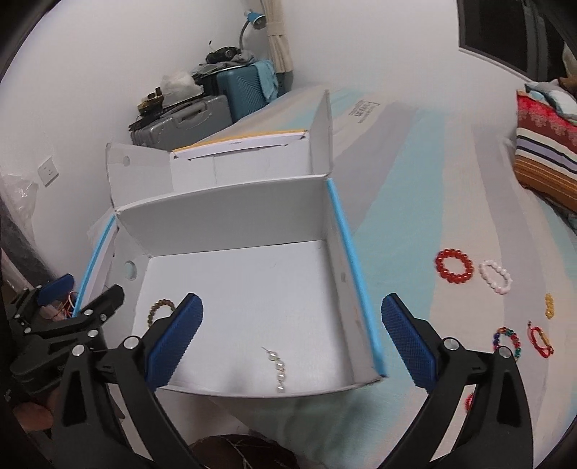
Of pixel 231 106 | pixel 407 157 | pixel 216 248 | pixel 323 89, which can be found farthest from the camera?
pixel 323 89

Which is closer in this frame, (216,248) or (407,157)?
(216,248)

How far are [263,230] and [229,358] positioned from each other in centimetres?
18.9

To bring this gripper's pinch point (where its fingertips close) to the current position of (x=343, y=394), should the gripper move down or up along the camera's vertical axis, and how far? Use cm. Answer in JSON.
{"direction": "down", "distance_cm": 14.4}

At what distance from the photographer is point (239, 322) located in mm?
273

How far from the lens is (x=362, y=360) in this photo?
166mm

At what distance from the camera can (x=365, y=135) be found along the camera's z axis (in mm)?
694

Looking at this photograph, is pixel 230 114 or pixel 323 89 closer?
pixel 230 114

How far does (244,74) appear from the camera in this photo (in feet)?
2.904

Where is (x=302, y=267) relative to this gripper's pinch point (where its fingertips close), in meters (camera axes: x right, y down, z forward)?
(0.011, 0.010, 0.195)

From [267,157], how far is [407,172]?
35.9 cm

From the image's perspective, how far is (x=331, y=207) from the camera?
0.252 meters

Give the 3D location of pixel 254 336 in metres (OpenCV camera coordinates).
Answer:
(-0.051, 0.129, 0.258)

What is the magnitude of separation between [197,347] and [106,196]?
961 mm

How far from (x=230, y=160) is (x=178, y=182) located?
5.73 inches

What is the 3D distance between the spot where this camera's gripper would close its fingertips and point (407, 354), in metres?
0.072

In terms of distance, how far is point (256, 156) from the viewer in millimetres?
478

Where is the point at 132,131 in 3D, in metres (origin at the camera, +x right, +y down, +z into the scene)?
(-0.708, -0.454, 0.701)

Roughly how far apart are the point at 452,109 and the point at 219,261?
1238 millimetres

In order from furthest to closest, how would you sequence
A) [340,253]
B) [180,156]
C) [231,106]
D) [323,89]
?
1. [323,89]
2. [231,106]
3. [180,156]
4. [340,253]

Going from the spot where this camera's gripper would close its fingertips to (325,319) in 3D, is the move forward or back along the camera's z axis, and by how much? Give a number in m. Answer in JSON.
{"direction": "forward", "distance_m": 0.139}

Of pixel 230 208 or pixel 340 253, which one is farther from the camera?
pixel 230 208

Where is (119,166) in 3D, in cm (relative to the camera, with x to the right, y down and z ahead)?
(-30.4, -12.0, 28.4)

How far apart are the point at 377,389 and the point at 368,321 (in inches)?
5.00

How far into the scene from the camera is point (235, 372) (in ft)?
0.744

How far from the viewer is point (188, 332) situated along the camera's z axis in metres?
0.088

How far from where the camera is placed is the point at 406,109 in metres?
0.861
